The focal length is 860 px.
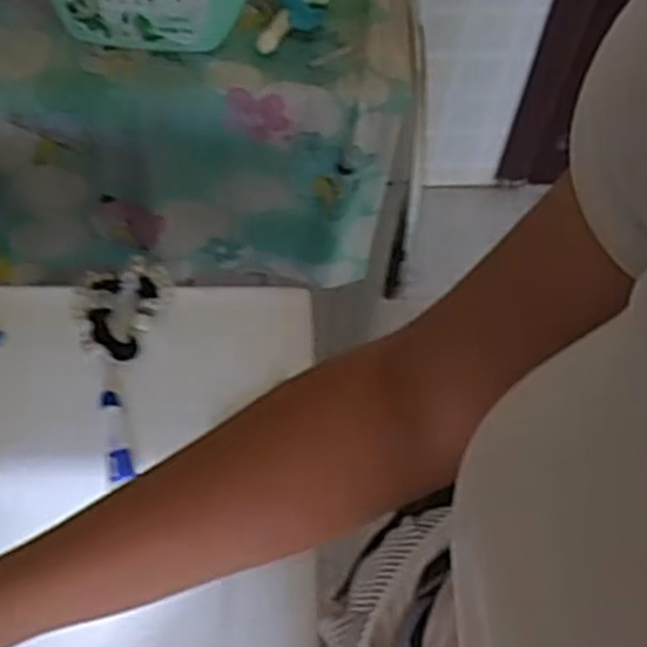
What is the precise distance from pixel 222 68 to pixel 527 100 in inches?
39.95

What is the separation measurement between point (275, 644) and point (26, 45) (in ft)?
2.23

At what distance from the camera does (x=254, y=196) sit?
0.99 metres

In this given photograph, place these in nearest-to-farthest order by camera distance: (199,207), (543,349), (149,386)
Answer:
(543,349) → (149,386) → (199,207)

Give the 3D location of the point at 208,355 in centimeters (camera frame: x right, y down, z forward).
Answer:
(-9.1, 2.5, 67.4)

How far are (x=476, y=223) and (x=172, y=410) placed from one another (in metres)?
1.36

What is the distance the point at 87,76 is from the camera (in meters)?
0.86

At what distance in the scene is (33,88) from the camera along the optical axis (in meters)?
0.85

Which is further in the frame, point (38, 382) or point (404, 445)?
point (38, 382)

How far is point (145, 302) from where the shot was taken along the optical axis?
0.68 m

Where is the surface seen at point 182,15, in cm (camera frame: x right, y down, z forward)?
(-14.2, -31.0, 84.9)

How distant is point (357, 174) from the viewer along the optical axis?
3.147 ft

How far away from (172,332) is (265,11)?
440 mm

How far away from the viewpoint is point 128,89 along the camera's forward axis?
865 millimetres

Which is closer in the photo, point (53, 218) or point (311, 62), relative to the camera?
point (311, 62)

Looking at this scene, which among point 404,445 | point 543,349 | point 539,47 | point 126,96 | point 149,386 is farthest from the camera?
point 539,47

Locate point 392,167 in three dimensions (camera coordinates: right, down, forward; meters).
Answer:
(0.076, -0.174, 0.961)

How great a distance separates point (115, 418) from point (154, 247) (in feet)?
1.47

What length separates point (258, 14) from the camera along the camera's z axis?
0.93 metres

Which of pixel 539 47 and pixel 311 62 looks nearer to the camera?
pixel 311 62

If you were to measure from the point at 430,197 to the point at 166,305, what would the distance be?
1268 millimetres

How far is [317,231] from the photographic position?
1035mm

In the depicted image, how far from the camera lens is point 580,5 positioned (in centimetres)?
153.1
